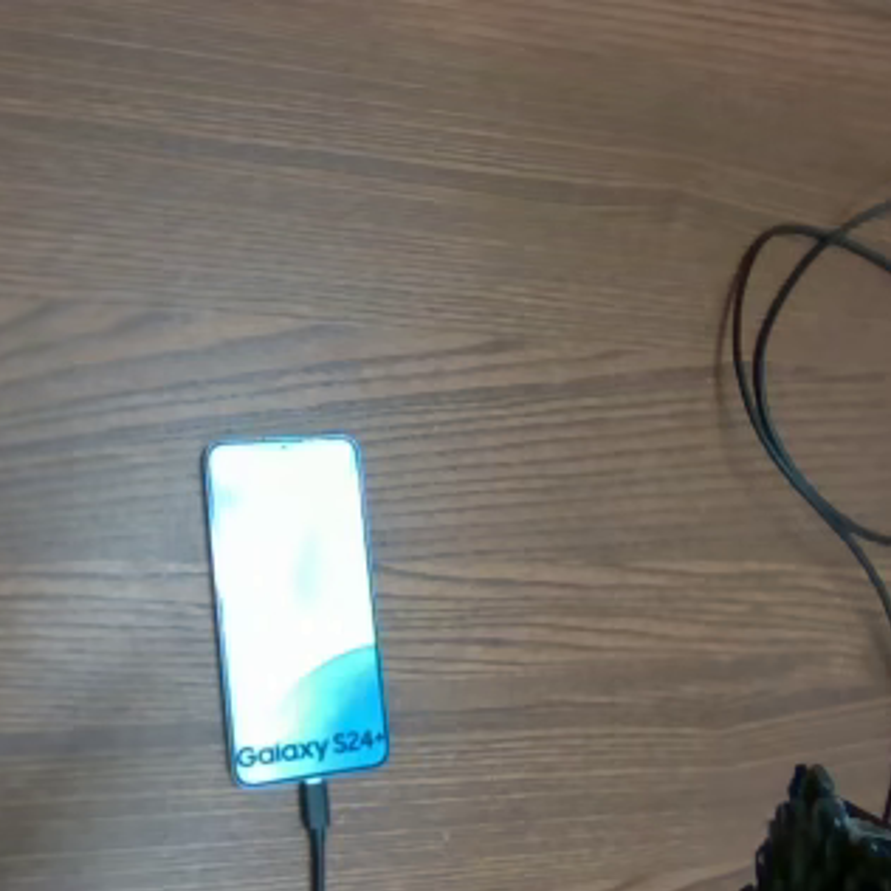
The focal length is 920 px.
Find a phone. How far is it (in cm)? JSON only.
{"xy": [283, 480], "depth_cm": 43.3}
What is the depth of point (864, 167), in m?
0.597
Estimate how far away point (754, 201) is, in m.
0.563
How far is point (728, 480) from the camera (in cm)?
52.7
